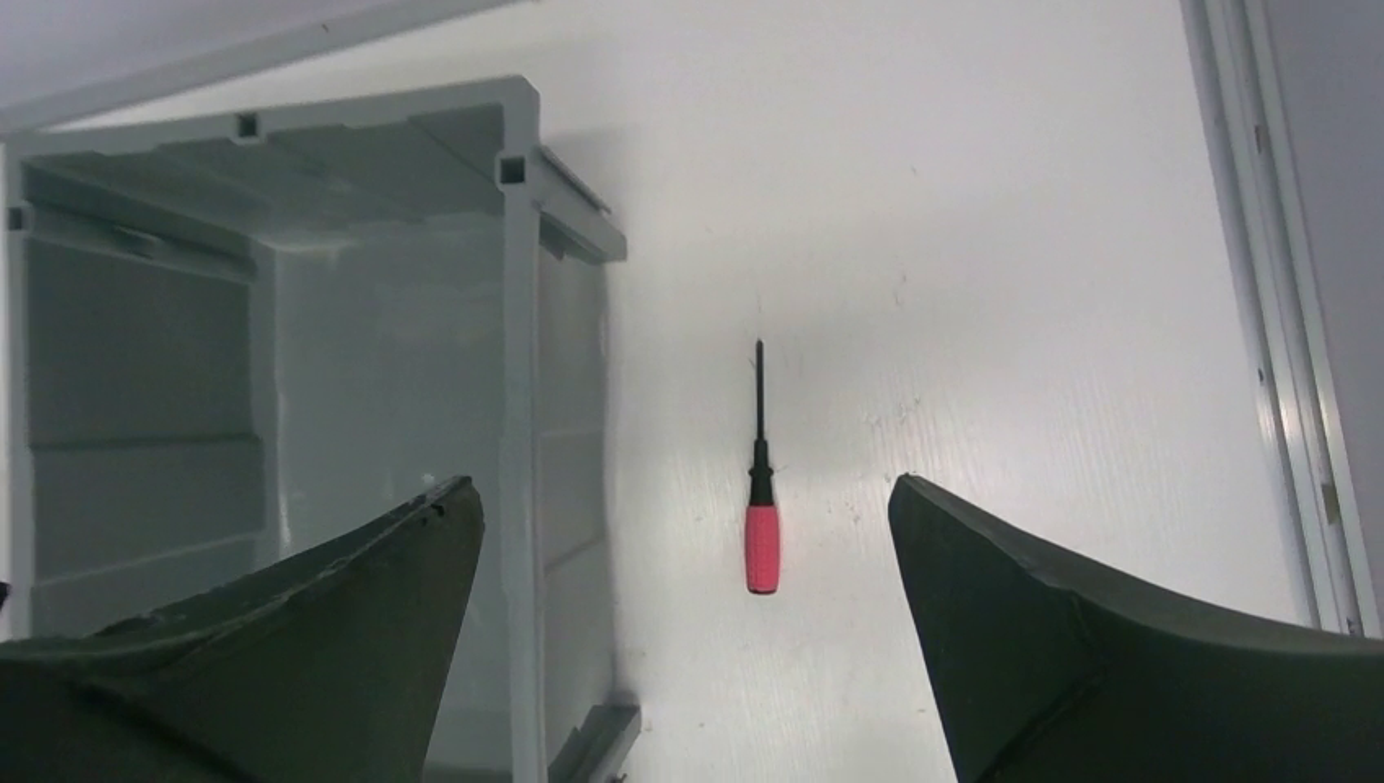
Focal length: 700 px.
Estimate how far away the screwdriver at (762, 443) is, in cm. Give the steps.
Physical span: about 16.3 cm
Endpoints: (762, 340), (762, 594)
Apparent span = 594 - 340 = 254 px
Distance from the camera = focal length * physical span / apparent span = 700 * 16.3 / 254 = 44.9 cm
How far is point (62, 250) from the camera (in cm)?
37.4
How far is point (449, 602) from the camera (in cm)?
12.6
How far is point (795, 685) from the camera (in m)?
0.454
